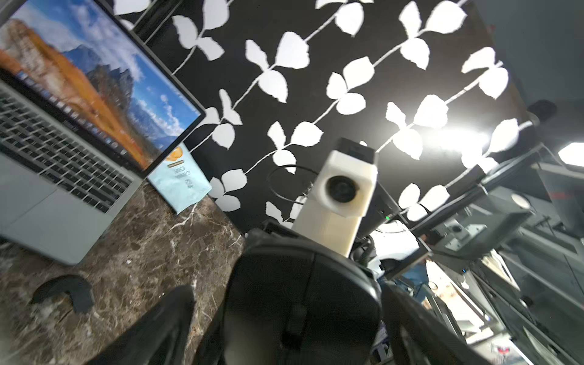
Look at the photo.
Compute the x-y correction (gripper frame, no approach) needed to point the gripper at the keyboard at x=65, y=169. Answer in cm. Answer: It's 36.7 centimeters left and 5.4 centimeters down.
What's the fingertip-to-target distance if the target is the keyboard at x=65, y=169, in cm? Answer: Looks like 44.5 centimeters.
